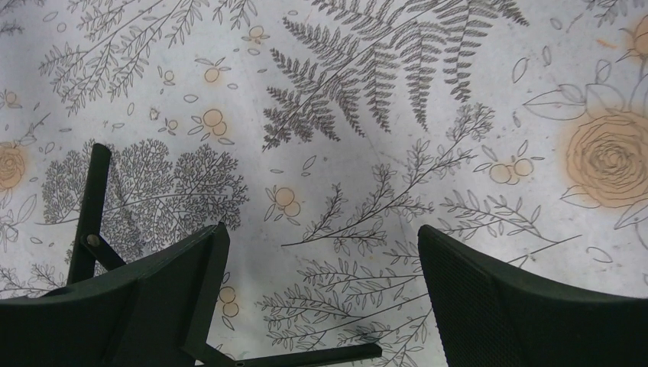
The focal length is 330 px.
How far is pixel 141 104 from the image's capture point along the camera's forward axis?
188 mm

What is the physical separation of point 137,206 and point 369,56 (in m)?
0.152

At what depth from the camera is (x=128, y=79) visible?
0.191 meters

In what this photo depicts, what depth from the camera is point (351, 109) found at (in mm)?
167

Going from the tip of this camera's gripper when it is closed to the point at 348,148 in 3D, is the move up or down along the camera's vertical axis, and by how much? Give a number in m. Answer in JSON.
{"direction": "up", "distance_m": 0.038}

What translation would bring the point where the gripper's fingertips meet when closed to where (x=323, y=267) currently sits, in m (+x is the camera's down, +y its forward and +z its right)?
(0.022, 0.017, 0.001)

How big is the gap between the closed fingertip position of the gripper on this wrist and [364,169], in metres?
0.038

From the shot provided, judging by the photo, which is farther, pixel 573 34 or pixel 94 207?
pixel 94 207

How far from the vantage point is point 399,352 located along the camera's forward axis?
158 millimetres

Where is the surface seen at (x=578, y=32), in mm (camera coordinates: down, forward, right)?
(-71, 149, 116)

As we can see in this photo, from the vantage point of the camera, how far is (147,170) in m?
0.186

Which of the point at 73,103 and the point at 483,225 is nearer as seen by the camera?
the point at 483,225

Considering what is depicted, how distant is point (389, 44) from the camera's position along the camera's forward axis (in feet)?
0.540

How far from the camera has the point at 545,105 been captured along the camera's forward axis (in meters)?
0.151

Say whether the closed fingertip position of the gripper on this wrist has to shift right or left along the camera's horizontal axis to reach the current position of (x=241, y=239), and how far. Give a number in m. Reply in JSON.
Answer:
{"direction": "left", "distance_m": 0.043}

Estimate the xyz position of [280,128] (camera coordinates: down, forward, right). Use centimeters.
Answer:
(-3.1, 17.3, -2.4)

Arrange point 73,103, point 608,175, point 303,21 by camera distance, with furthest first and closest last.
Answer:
point 73,103 → point 303,21 → point 608,175

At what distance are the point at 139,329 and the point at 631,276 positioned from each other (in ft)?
0.623

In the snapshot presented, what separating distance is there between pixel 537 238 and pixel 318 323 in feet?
0.367

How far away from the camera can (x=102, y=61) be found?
0.194 metres

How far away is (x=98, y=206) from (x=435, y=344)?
19.7 cm

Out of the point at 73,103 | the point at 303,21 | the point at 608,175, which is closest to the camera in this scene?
the point at 608,175

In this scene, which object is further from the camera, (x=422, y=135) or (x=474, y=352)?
(x=422, y=135)

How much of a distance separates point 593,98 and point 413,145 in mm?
82

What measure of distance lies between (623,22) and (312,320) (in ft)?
0.658

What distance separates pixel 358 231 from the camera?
0.537ft

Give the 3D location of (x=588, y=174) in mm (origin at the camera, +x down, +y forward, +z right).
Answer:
(-6, 147, 119)
